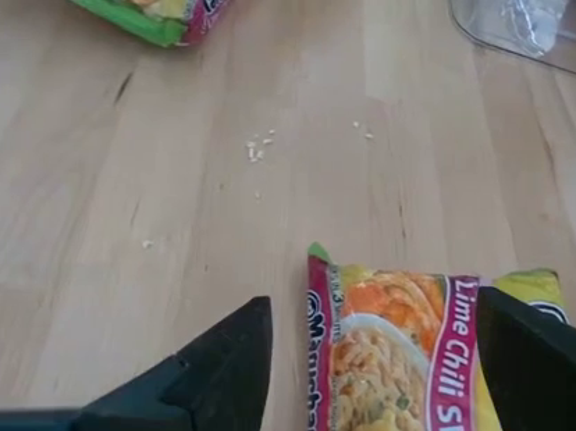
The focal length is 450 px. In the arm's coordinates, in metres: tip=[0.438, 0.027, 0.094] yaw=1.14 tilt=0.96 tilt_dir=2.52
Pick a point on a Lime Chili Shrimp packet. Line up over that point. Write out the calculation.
Lime Chili Shrimp packet: at (412, 384)
Where the gripper would land: (283, 412)
Gap right in the image ≈ 0.039 m
Gap up in the image ≈ 0.004 m
Image right, in the arm's axes = (cos(yaw), sin(yaw)) = (cos(1.14), sin(1.14)) = (0.418, 0.909)
Image up, in the arm's axes = (-sin(yaw), cos(yaw)) = (-0.909, 0.418)
Move = gap right × image right + gap up × image up = 0.039 × (0.418, 0.909) + 0.004 × (-0.909, 0.418) = (0.013, 0.037) m
Goal = tip + move = (0.438, 0.027) + (0.013, 0.037) = (0.451, 0.064) m
Length of the move = √(0.013² + 0.037²) = 0.039 m
Lined up before the move (within 0.02 m)? 0.039 ≥ 0.02, so no
